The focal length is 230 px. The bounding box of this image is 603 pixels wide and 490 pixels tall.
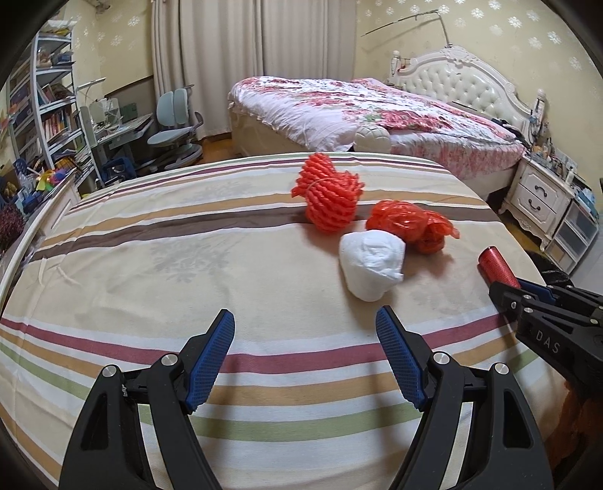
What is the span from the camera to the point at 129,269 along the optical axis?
172mm

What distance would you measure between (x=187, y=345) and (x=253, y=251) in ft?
0.37

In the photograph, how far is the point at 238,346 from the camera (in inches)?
5.03

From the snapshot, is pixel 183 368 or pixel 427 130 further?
pixel 427 130

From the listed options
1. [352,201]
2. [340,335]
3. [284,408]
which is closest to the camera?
[284,408]

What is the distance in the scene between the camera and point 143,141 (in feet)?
5.99

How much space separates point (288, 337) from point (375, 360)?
0.05 metres

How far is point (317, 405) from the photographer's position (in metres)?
0.10

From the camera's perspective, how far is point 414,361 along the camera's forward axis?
0.237 ft

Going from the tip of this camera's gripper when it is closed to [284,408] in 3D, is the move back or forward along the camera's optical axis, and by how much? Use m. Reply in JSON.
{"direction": "back", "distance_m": 0.029}

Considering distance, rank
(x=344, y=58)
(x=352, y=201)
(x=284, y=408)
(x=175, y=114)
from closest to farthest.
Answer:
1. (x=284, y=408)
2. (x=352, y=201)
3. (x=175, y=114)
4. (x=344, y=58)

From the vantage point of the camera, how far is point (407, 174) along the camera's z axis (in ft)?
0.98

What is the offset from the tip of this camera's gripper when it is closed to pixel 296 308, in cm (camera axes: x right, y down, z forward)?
(-0.5, 0.1, 1.7)

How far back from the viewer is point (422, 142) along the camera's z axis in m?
0.57

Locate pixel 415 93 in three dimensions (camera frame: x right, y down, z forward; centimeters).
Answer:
(123.1, -177.5, 189.0)

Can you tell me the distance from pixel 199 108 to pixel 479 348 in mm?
2787

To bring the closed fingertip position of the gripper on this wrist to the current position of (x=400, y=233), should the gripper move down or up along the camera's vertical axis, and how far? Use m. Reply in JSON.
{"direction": "up", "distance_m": 0.049}

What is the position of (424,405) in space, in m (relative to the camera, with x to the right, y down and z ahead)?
(0.040, 0.050, 0.056)

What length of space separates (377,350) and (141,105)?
287.4 cm

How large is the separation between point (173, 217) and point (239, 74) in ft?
8.47

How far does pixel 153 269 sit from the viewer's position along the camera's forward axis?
0.17 m

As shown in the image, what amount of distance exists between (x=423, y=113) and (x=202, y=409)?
1.06 meters

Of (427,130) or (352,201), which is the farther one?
(427,130)

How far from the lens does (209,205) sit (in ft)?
0.80

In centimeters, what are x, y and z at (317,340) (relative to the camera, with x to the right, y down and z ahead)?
(0.8, 5.2, 13.1)

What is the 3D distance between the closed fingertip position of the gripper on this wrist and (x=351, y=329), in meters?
0.03

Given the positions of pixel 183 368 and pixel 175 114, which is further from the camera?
pixel 175 114
